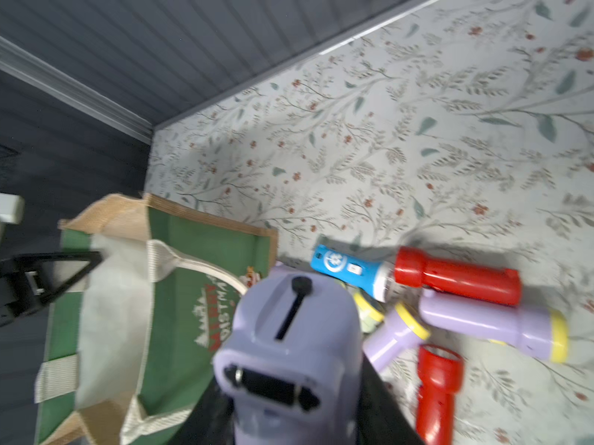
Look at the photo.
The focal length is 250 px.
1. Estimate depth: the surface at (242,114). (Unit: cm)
56.7
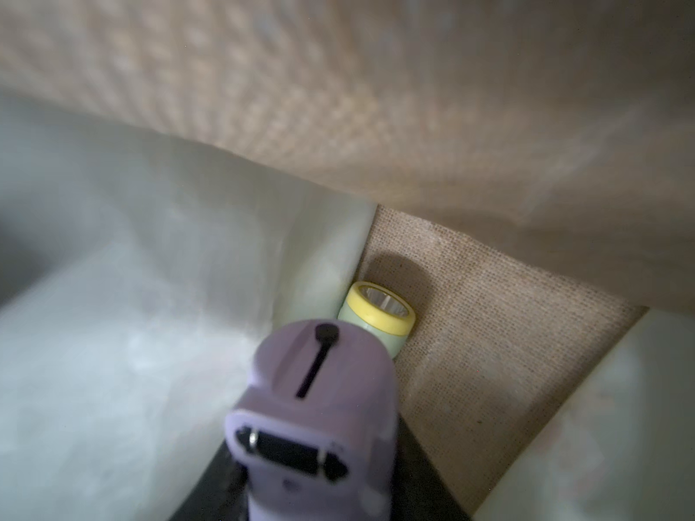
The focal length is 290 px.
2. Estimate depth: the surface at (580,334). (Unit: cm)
16.8
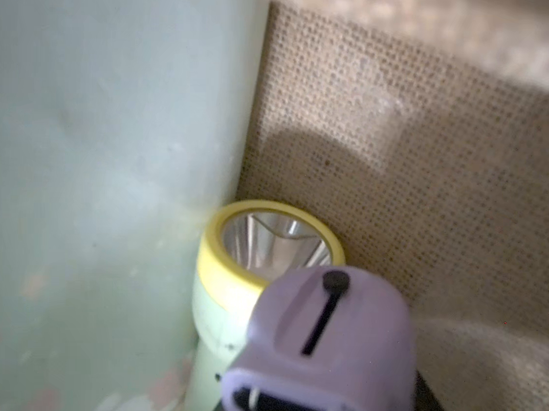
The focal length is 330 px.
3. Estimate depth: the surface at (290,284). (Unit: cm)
8.0
